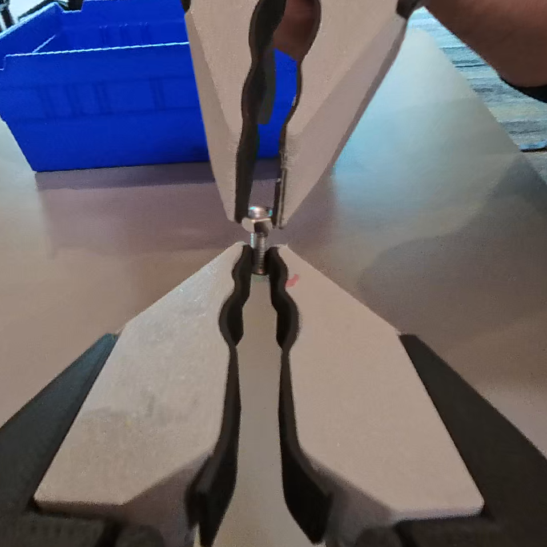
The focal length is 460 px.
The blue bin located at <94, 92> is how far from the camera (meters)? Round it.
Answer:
0.37 m
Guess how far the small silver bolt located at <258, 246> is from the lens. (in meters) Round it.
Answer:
0.14 m
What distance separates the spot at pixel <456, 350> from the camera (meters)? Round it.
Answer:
0.24 m
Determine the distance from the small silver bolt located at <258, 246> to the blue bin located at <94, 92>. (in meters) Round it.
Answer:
0.30 m
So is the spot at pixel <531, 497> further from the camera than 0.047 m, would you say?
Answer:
yes
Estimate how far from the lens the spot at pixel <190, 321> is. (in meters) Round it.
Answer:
0.10 m
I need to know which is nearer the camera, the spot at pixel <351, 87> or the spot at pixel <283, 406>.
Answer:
the spot at pixel <283, 406>
